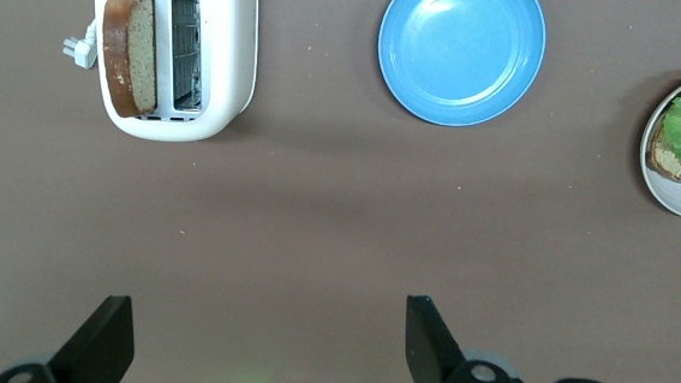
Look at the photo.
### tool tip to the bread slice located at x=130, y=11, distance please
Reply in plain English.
The bread slice located at x=130, y=11 is located 28.0 centimeters from the end effector's fingertips.

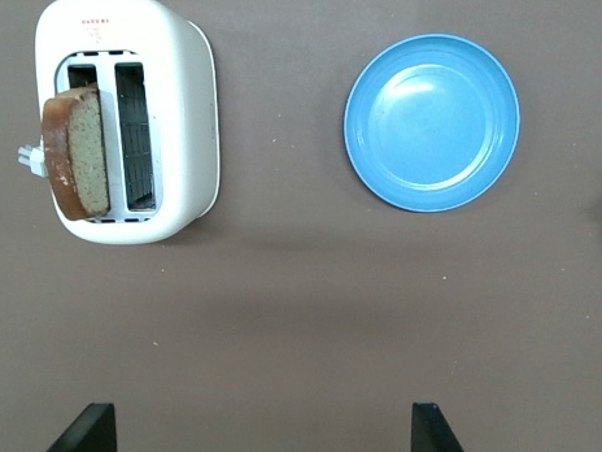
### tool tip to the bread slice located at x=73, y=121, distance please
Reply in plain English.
The bread slice located at x=73, y=121 is located 30.8 centimeters from the end effector's fingertips.

